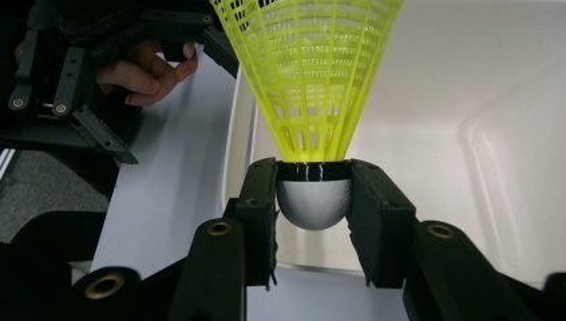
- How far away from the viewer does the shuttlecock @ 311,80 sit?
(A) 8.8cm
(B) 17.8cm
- (A) 8.8cm
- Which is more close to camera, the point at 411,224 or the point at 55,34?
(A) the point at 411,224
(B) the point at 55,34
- (A) the point at 411,224
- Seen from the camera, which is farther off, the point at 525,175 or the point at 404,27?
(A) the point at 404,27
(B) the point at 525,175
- (B) the point at 525,175
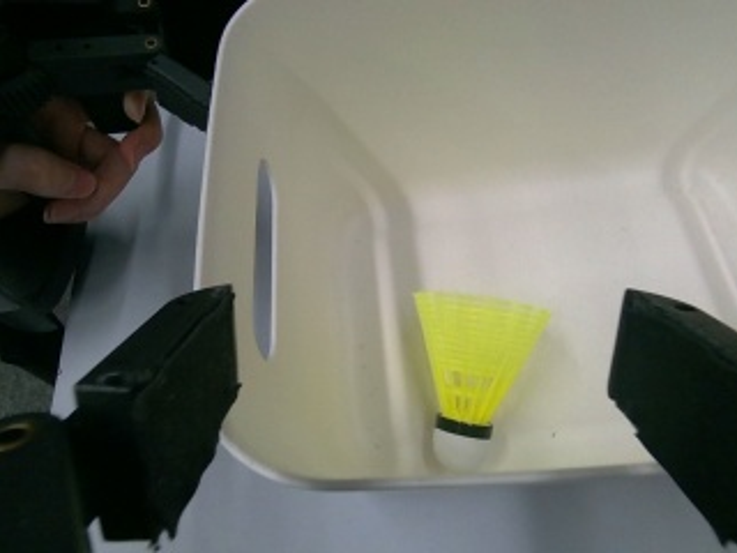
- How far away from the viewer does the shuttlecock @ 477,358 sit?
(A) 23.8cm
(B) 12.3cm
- (A) 23.8cm
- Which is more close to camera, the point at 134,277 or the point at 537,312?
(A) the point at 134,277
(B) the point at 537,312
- (B) the point at 537,312
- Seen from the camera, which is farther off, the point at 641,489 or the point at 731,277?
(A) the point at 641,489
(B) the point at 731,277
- (B) the point at 731,277
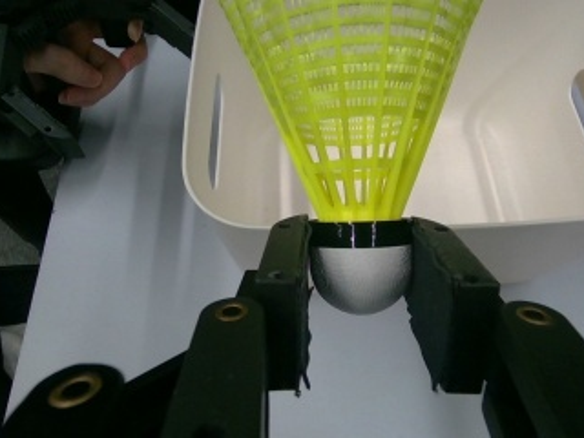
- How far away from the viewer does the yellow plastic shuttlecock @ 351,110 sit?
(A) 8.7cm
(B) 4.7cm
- (A) 8.7cm
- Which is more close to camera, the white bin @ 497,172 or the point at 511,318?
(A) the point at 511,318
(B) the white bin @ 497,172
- (A) the point at 511,318
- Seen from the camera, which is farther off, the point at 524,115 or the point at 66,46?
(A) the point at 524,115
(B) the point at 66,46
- (A) the point at 524,115
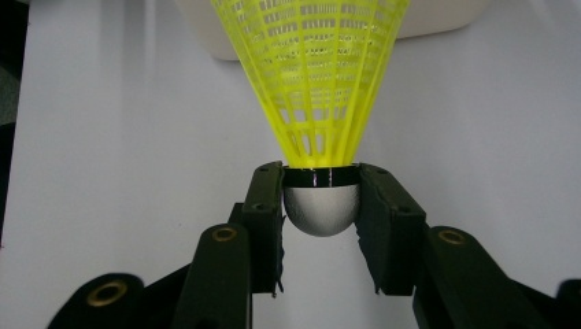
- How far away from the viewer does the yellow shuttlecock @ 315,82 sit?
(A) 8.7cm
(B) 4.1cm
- (A) 8.7cm
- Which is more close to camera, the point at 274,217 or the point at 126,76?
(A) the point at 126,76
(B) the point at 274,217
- (B) the point at 274,217
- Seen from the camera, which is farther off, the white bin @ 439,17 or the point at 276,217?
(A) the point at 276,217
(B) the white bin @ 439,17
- (B) the white bin @ 439,17
